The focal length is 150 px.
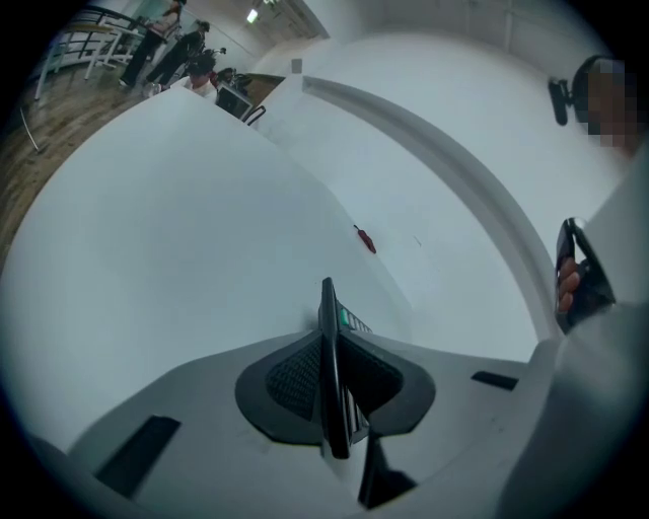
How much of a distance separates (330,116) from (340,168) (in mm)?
604

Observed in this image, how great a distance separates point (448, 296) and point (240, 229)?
855mm

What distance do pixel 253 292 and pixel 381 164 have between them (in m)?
0.95

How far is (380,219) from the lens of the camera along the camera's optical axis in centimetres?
80.5

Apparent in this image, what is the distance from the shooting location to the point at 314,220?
1.603 ft

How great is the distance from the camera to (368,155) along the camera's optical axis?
845mm

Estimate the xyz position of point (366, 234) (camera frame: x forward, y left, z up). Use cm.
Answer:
(81.6, -22.3, 12.7)

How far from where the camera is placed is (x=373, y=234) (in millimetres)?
826

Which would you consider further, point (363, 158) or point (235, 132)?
point (363, 158)

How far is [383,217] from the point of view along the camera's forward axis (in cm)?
79.7

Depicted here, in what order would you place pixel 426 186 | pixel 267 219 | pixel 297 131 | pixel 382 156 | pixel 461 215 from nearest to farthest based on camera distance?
pixel 267 219 → pixel 461 215 → pixel 426 186 → pixel 382 156 → pixel 297 131

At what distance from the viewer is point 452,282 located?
60.1 cm

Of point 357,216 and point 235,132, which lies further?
point 357,216

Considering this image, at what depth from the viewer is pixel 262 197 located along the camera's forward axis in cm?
34.7

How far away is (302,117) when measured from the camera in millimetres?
1192

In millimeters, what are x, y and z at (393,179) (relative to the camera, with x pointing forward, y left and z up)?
(766, -382, 439)

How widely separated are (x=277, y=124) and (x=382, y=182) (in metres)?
1.55

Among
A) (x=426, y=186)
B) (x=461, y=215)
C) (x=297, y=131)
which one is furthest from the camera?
(x=297, y=131)

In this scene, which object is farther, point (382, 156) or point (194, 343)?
point (382, 156)

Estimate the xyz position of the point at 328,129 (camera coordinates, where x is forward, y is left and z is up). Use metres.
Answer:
(1.022, -0.018, 1.041)

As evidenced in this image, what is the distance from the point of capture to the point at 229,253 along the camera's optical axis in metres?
0.22

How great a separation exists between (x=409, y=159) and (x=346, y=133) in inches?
20.81

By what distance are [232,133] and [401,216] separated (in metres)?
0.83
